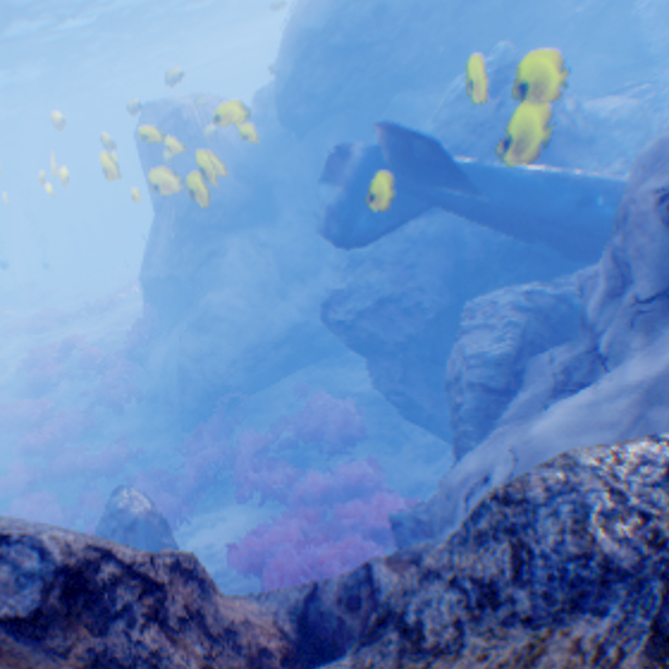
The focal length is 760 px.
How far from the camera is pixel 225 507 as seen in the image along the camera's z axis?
16185 mm

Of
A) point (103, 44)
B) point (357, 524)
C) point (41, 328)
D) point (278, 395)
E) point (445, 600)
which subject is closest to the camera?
point (445, 600)

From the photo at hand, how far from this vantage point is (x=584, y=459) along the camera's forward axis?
2.40 meters

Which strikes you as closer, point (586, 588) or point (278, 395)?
point (586, 588)

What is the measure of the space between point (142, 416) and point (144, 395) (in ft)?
3.08

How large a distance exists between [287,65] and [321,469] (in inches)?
423

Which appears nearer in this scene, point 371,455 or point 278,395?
point 371,455

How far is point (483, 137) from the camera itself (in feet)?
52.3

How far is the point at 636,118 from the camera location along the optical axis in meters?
18.0

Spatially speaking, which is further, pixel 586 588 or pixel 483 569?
pixel 483 569

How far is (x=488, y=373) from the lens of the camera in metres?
10.2

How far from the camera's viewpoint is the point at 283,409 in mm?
18788

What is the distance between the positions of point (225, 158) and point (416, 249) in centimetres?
843

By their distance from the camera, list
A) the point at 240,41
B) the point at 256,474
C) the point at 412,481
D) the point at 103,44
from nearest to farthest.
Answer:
the point at 412,481, the point at 256,474, the point at 103,44, the point at 240,41

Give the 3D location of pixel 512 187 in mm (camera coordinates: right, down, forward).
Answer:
(2607, -2253, 12821)

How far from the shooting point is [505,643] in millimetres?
1906

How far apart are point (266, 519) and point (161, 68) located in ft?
174

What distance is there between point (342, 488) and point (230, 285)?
7.40 meters

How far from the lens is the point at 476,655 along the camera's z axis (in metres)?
1.90

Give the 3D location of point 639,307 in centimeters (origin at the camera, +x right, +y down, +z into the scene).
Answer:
(254, -21, 734)

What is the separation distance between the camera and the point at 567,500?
7.35 ft

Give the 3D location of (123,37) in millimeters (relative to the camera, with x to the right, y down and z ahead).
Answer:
(-12192, -16839, 42646)

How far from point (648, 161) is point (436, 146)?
12.2ft
